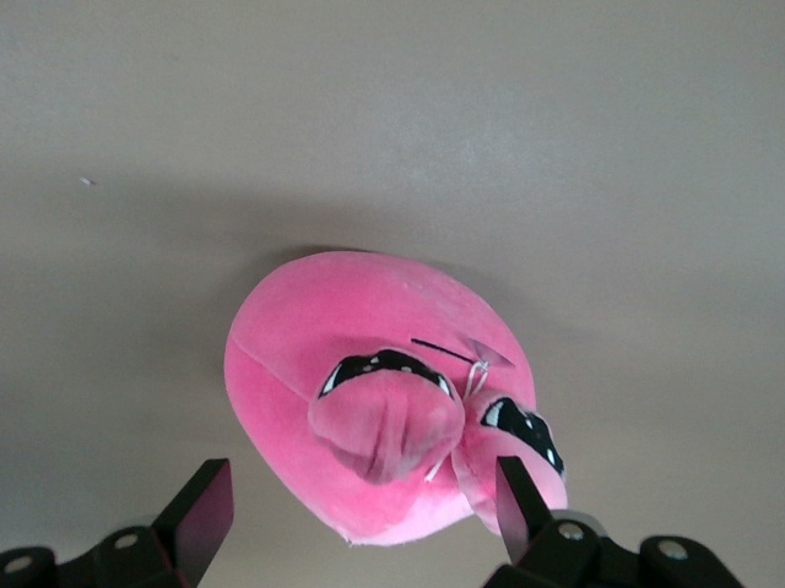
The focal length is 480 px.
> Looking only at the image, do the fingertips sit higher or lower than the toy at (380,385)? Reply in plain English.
The fingertips are lower in the image.
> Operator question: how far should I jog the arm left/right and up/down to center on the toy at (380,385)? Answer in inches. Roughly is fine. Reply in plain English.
0 in right and 1 in up to line up with the toy at (380,385).
